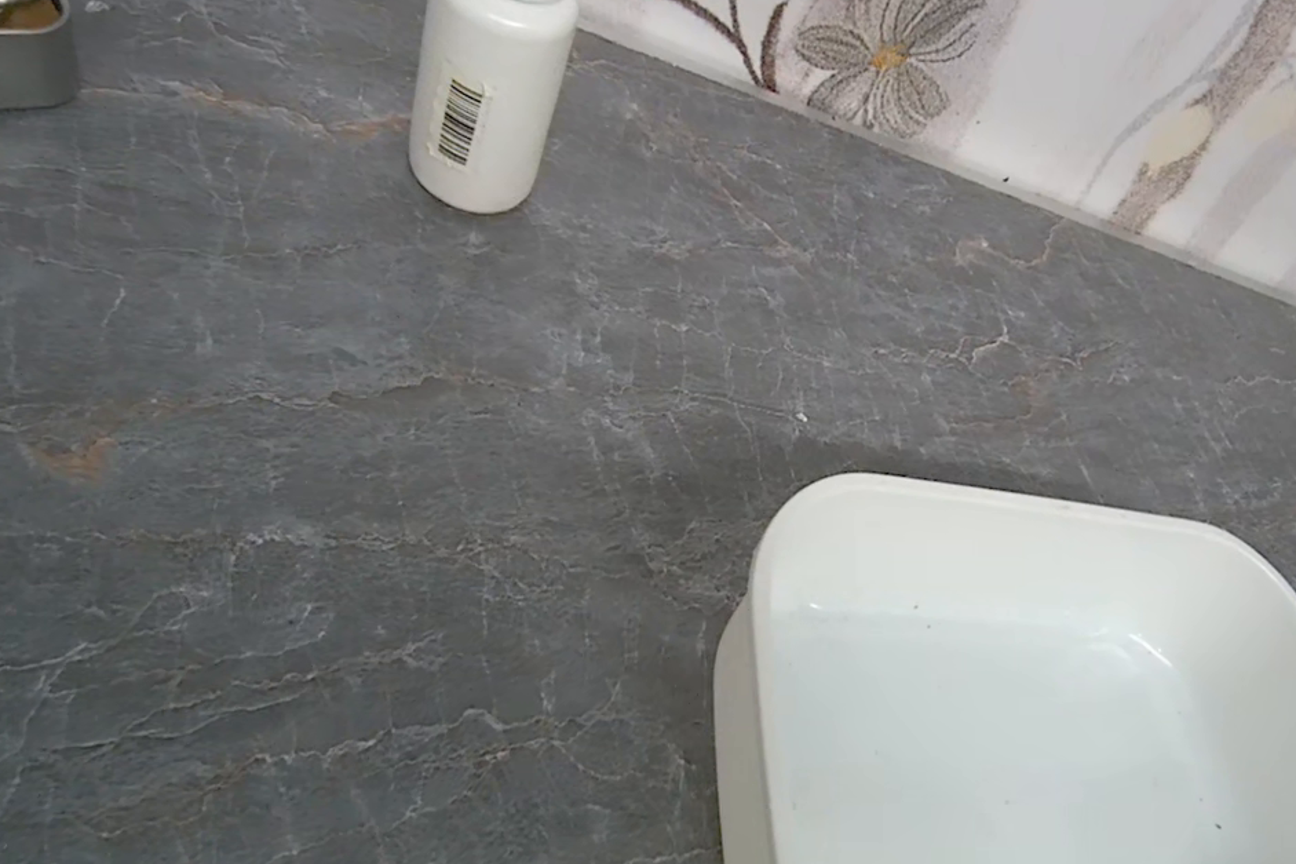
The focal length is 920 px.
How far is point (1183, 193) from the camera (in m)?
0.622
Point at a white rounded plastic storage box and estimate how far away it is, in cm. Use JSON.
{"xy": [1052, 764], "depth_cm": 34.7}
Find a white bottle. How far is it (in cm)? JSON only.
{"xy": [502, 11], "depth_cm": 31.0}
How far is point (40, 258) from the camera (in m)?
0.285
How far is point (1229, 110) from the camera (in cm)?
57.7
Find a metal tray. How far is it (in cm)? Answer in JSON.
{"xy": [15, 69], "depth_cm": 29.5}
